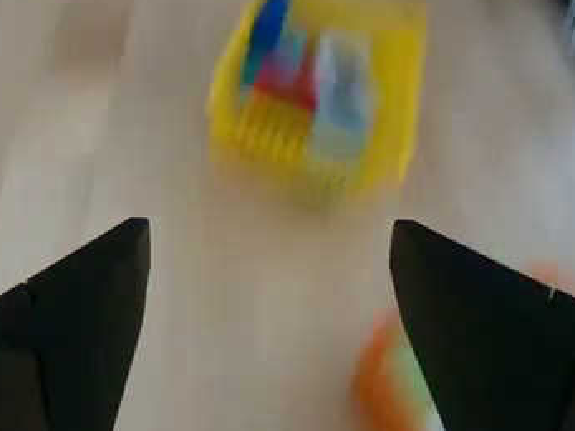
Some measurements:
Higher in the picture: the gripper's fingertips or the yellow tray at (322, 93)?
The yellow tray at (322, 93).
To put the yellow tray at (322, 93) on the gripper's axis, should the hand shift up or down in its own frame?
down
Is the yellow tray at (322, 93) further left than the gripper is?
No.
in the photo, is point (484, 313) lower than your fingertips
Yes.
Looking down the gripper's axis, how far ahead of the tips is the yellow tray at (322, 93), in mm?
209
